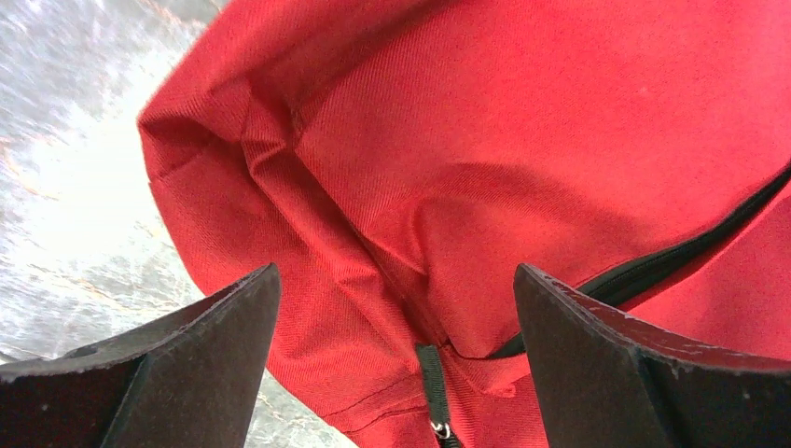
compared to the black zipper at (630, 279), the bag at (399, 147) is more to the left in this shot.
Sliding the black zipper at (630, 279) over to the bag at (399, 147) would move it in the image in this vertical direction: up.
